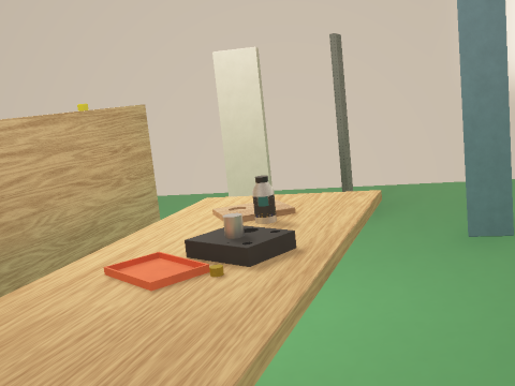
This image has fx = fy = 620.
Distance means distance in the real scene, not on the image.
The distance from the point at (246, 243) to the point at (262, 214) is 30.1 cm.
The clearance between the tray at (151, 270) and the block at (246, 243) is 3.3 cm.
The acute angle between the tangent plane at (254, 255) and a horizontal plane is 90 deg.
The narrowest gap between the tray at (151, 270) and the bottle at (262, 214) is 29.4 cm.
